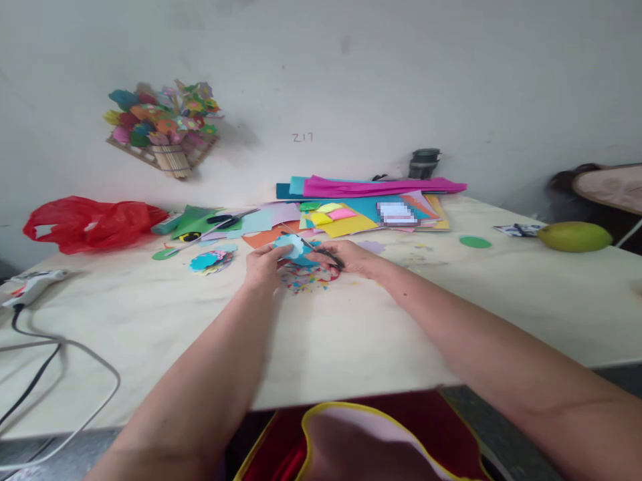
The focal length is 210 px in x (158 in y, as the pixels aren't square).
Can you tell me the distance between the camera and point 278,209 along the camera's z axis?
2.097 feet

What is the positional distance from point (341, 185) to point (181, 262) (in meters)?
0.567

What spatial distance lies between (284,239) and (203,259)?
203 millimetres

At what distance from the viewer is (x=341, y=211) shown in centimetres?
59.7

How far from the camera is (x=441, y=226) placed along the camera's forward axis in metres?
0.522

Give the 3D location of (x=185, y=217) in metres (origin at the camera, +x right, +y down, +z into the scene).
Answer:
(-0.448, -0.101, 0.639)

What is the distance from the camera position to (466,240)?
482 mm

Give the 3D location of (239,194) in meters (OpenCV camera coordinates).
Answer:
(-0.297, -0.222, 0.728)

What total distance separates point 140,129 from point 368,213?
66.0 cm

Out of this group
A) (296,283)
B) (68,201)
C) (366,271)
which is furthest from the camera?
(68,201)

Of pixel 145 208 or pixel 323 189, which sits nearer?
pixel 145 208

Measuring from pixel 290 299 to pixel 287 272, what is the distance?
0.076 m

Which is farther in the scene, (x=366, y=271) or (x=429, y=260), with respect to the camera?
(x=429, y=260)

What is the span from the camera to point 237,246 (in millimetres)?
482

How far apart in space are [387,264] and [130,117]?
75.0cm

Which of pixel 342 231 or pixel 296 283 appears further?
pixel 342 231

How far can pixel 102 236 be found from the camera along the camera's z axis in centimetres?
45.0

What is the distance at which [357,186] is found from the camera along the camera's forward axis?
72.6cm

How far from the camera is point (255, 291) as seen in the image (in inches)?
11.11

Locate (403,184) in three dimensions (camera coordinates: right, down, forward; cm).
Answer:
(27.2, -25.2, 74.5)

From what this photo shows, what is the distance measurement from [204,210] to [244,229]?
0.900ft

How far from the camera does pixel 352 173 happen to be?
2.492 feet

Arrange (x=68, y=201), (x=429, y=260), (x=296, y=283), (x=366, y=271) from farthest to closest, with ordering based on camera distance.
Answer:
(x=68, y=201)
(x=429, y=260)
(x=296, y=283)
(x=366, y=271)
